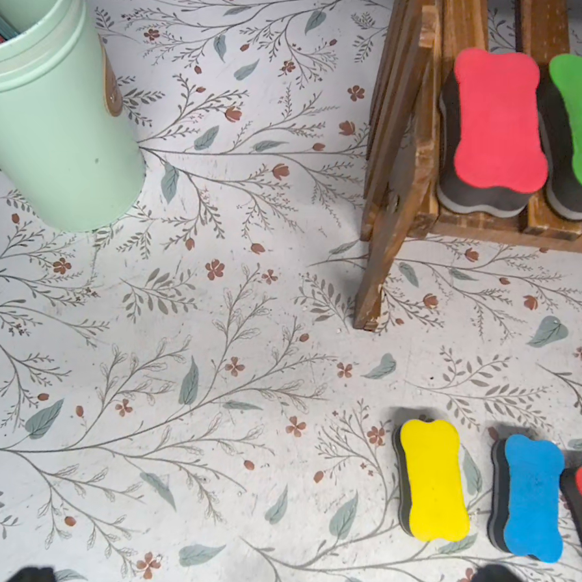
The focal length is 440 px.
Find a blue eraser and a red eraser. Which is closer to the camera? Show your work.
Blue eraser: at (532, 458), depth: about 28.7 cm
Red eraser: at (497, 157), depth: about 18.0 cm
Comparison: 18.0 < 28.7
Answer: red eraser
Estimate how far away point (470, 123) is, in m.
0.18
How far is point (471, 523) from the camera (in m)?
0.29
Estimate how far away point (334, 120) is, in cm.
40.1
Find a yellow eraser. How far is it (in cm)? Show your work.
Position in the image: (428, 439)
Endpoints: (409, 483), (460, 477)
Apparent size = sqrt((460 - 409)^2 + (483 - 477)^2) = 51 px
Physical size: about 3.4 cm
Depth = focal length * physical size / apparent size = 440 * 3.4 / 51 = 29.3 cm
